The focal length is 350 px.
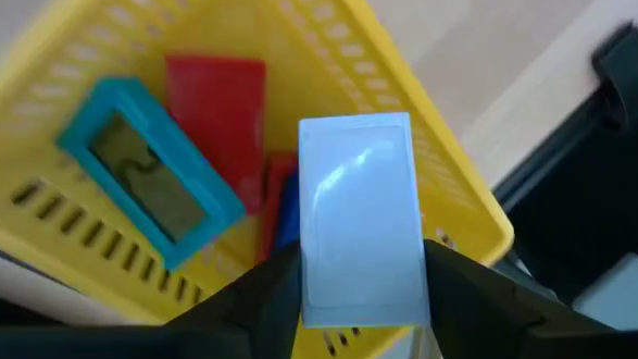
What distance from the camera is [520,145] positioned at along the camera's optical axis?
0.20 meters

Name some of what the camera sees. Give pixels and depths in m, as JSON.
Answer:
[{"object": "yellow basket", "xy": [452, 197], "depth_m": 0.141}, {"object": "white block", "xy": [362, 218], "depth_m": 0.096}]

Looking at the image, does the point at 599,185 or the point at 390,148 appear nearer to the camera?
the point at 390,148

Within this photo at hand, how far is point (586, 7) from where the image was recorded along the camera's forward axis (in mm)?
175

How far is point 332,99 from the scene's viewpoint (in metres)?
0.16

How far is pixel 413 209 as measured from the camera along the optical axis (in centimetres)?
9.6

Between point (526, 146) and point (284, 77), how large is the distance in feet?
0.47

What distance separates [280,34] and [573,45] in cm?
15.3

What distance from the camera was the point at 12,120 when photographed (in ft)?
0.32

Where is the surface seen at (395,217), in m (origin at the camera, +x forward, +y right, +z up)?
(0.096, 0.021, -0.010)

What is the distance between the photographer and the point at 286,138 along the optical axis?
0.528 feet

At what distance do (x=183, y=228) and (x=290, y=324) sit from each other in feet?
0.19

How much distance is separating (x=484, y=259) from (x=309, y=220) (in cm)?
7.4

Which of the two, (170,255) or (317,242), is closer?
(317,242)

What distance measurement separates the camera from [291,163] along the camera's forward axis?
152 millimetres

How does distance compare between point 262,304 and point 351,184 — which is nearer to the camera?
point 262,304

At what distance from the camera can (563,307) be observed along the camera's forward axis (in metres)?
0.06

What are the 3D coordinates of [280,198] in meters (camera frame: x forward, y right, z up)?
(0.152, -0.016, -0.008)
